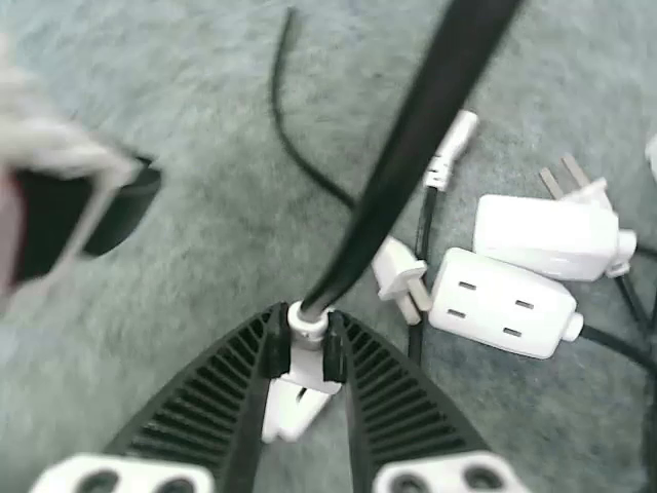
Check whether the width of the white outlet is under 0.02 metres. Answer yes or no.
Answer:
no
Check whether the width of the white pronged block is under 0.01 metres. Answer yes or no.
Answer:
no
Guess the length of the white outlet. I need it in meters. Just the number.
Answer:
0.057
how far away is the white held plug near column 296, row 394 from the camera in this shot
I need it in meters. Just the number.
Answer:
0.190
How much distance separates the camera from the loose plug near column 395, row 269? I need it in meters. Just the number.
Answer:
0.193
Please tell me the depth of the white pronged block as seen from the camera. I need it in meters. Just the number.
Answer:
0.181
